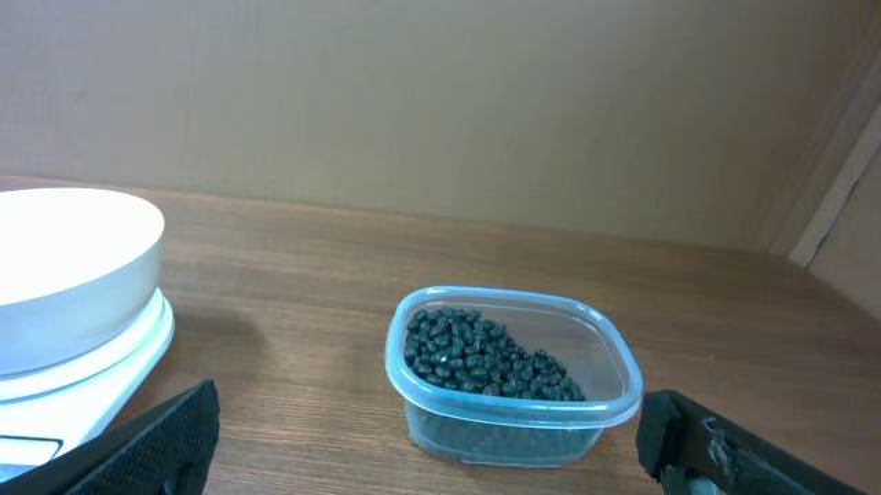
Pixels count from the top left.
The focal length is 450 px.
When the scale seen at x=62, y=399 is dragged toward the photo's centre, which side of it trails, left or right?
Left.
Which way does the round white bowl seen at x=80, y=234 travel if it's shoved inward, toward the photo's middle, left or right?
Right.
